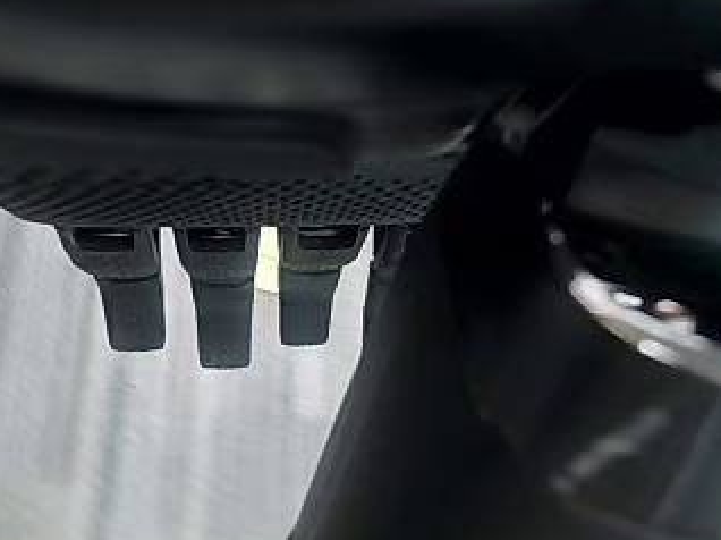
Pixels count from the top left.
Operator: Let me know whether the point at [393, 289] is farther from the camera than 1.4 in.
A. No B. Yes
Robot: B.
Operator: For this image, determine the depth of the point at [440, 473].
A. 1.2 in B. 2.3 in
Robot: B.
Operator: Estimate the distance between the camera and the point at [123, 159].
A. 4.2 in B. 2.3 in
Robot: B.
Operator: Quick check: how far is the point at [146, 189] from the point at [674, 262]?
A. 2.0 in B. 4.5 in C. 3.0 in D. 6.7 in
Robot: A.
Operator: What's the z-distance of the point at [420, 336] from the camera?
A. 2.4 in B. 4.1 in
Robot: A.
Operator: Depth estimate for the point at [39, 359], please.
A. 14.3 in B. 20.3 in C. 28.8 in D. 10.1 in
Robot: B.
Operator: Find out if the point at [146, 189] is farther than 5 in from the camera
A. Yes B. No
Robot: B.
